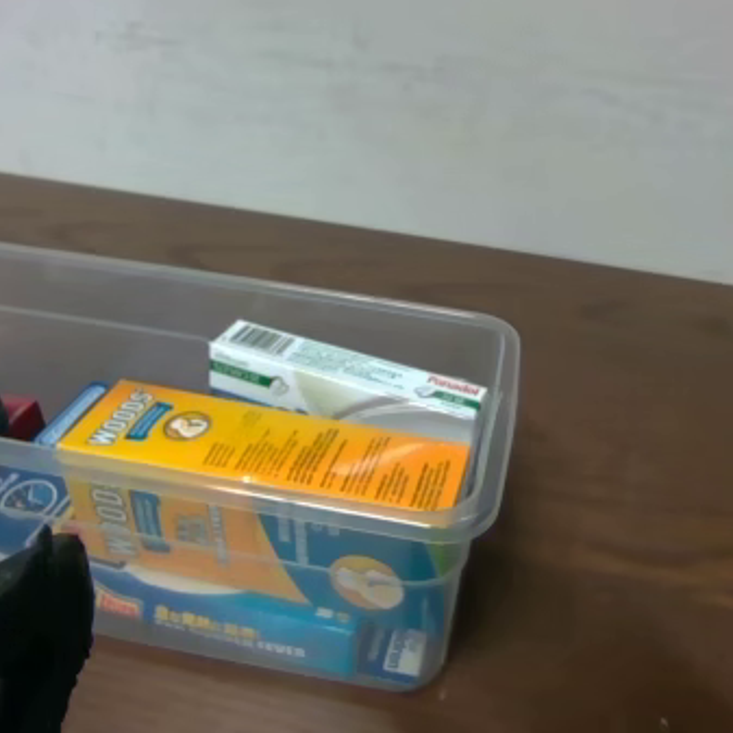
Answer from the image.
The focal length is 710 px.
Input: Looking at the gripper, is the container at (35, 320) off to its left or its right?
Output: Left
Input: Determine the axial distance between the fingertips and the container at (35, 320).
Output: 244 mm
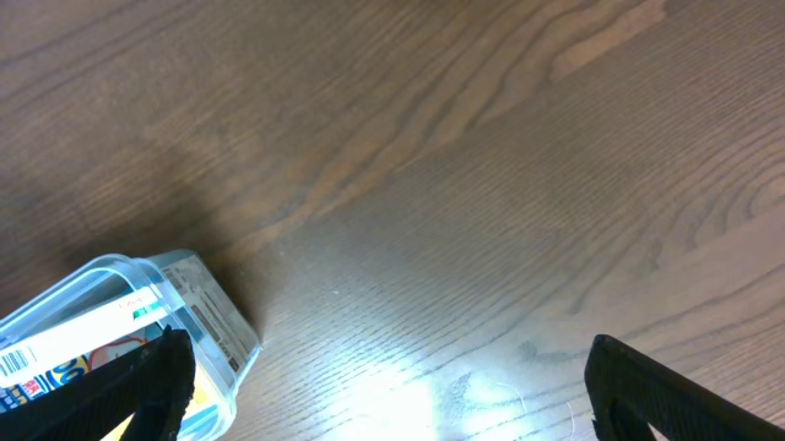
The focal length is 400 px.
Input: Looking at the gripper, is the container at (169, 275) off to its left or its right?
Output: Left
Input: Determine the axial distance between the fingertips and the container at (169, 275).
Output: 163 mm
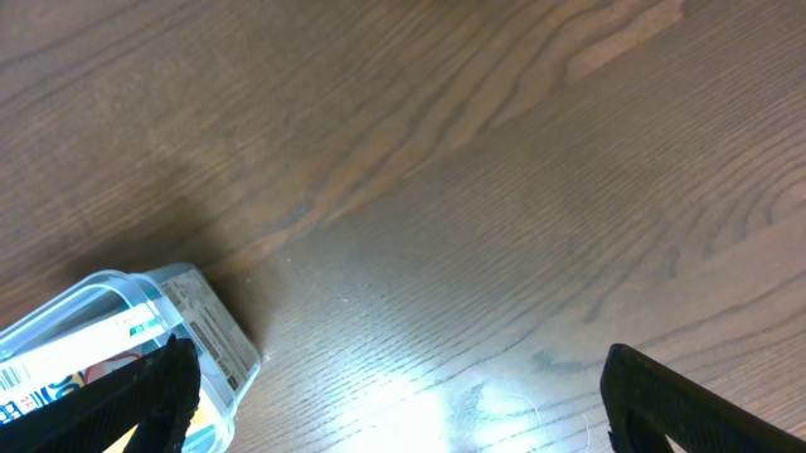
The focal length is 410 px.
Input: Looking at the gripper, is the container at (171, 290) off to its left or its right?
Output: Left
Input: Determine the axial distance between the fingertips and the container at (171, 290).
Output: 156 mm
